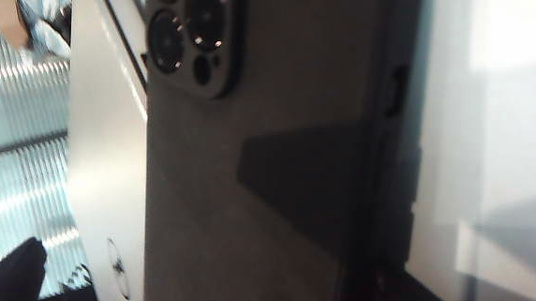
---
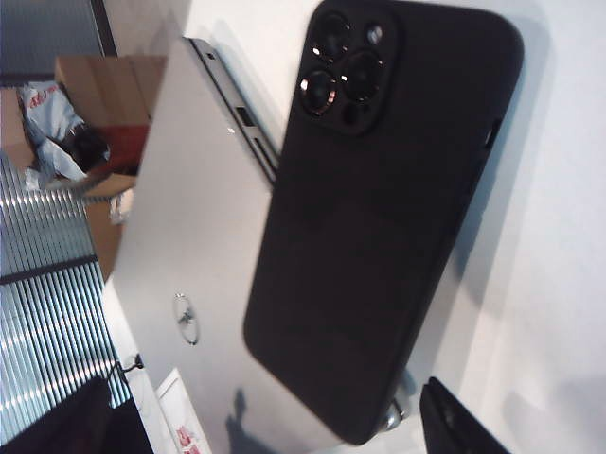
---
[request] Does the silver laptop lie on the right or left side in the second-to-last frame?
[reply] left
